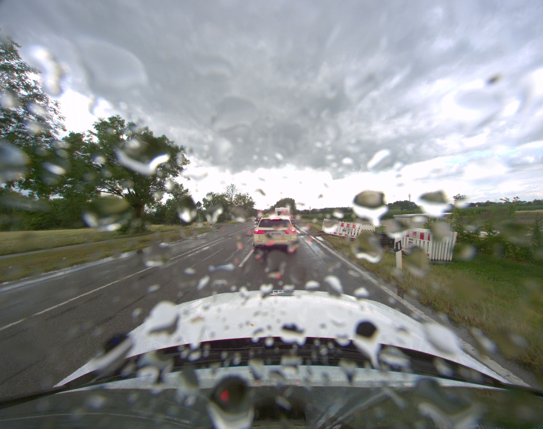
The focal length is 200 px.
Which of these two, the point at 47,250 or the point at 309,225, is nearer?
the point at 47,250

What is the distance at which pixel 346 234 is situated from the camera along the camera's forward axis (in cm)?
1328

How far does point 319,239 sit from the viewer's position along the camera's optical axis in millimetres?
11981

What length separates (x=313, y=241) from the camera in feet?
35.5

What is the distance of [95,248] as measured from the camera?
1204cm

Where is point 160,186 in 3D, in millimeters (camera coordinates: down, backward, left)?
(-3330, -26121, 14758)

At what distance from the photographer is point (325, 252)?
7940 mm

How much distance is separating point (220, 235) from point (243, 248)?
7265 mm

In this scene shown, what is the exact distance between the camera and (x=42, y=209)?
203ft

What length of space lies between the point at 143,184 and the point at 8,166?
32.0 feet

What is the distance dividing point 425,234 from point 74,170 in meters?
19.6

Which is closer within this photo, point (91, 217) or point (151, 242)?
point (151, 242)

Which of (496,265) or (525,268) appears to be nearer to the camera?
(525,268)

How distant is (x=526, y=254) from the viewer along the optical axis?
243 inches

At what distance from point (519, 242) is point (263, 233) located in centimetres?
823

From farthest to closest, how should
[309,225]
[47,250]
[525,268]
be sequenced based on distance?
1. [309,225]
2. [47,250]
3. [525,268]

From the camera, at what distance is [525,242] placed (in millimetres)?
6290

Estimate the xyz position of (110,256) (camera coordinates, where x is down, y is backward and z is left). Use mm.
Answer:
(1929, -9114, 7407)

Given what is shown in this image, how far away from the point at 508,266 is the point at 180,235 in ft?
68.2

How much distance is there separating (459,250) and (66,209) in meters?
84.8

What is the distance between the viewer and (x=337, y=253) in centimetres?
754

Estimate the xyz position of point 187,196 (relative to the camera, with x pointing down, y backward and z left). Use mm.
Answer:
(-2281, -28318, 12193)

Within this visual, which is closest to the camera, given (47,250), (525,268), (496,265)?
(525,268)
